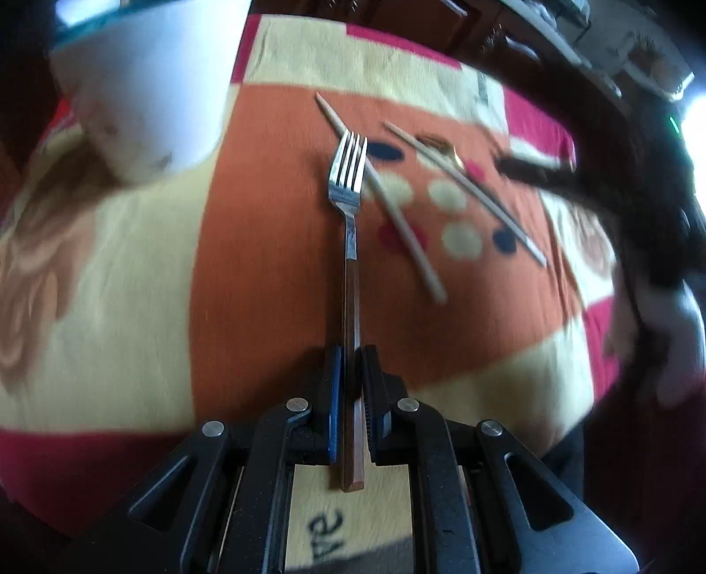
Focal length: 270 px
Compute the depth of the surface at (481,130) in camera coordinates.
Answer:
27.1 cm
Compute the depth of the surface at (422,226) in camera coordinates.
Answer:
17.7 cm
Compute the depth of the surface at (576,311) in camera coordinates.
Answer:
21.0 cm
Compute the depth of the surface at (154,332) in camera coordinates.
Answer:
10.4 cm
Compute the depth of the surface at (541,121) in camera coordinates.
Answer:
31.5 cm
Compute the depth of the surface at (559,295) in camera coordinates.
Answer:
20.8 cm
